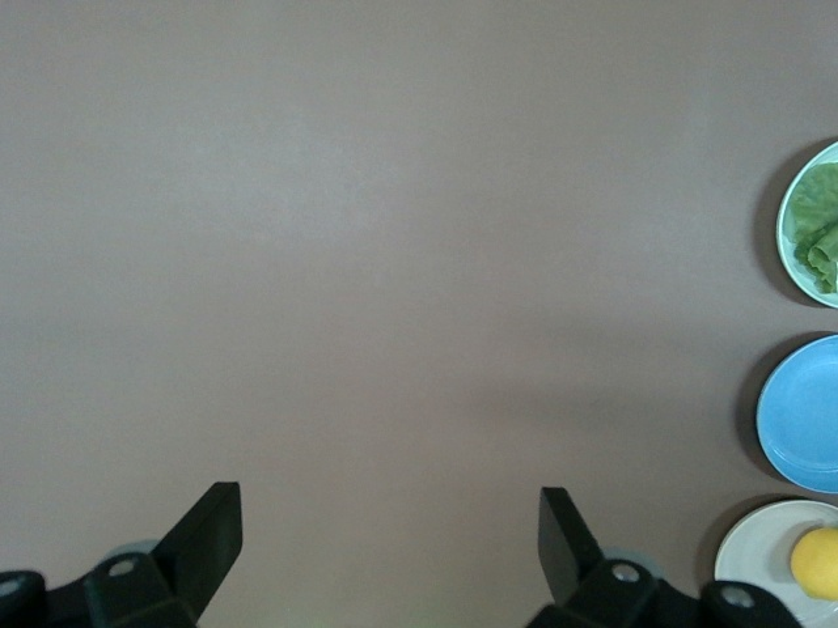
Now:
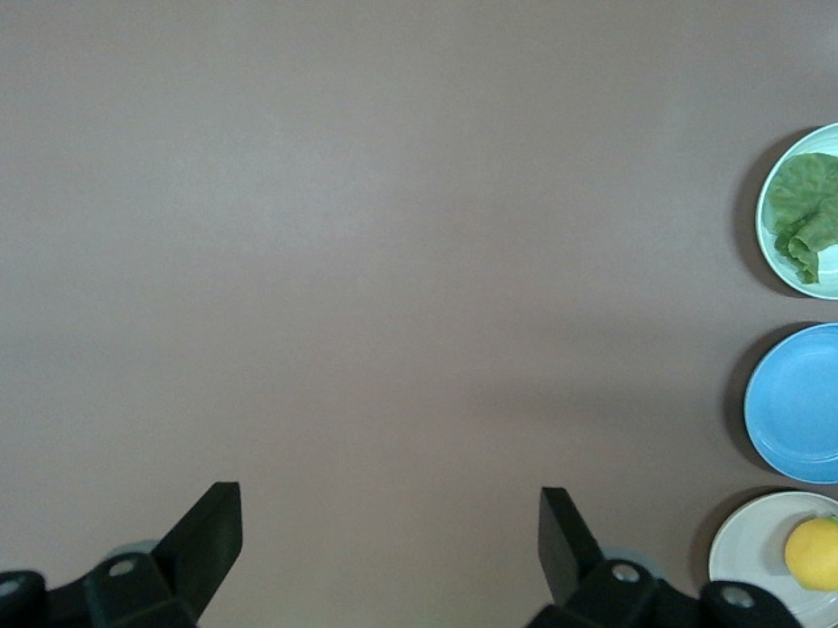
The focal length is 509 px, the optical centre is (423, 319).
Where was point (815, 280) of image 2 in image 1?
[832, 290]
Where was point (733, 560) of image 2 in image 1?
[739, 567]
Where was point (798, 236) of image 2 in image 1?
[818, 245]
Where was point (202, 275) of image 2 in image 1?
[218, 265]
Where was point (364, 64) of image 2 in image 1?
[389, 58]
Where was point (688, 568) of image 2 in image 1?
[693, 573]
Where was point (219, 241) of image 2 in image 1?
[236, 231]
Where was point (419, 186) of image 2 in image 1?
[440, 182]
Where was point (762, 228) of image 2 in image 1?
[782, 236]
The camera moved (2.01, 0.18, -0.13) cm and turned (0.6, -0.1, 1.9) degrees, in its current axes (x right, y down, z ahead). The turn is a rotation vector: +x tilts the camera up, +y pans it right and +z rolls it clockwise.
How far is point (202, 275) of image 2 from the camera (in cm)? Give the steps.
Match in image 1: (218, 265)
Lens distortion: small
Without the rotation = (218, 265) rotated by (-0.6, 0.1, -1.9) degrees = (218, 277)
Shift in x = 218 - 202 = 16 px
Pixels from centre = 218 - 423 = -205 px
Depth = (focal length * move right - pixels from centre * move ahead) / shift = (509 * 2.01 - (-205) * (-0.13)) / 16 = (1023.09 - 26.65) / 16 = 996.44 / 16 = 62.3 cm
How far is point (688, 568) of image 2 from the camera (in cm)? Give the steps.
Match in image 1: (693, 573)
Lens distortion: small
Without the rotation = (693, 573) rotated by (-0.6, 0.1, -1.9) degrees = (704, 571)
Shift in x = 704 - 688 = 16 px
Pixels from centre = 704 - 423 = 281 px
Depth = (focal length * move right - pixels from centre * move ahead) / shift = (509 * 2.01 - 281 * (-0.13)) / 16 = (1023.09 - (-36.53)) / 16 = 1059.62 / 16 = 66.2 cm
